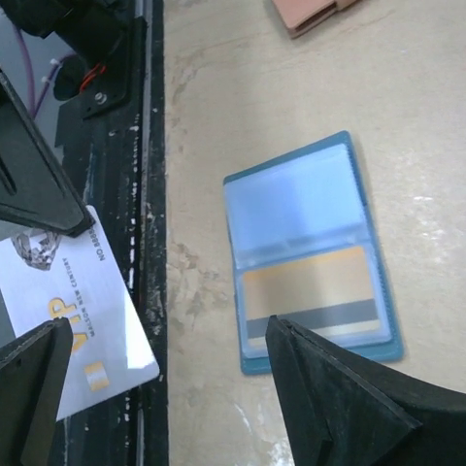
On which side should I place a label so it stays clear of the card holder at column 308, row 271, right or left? left
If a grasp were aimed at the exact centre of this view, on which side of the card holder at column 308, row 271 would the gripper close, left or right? left
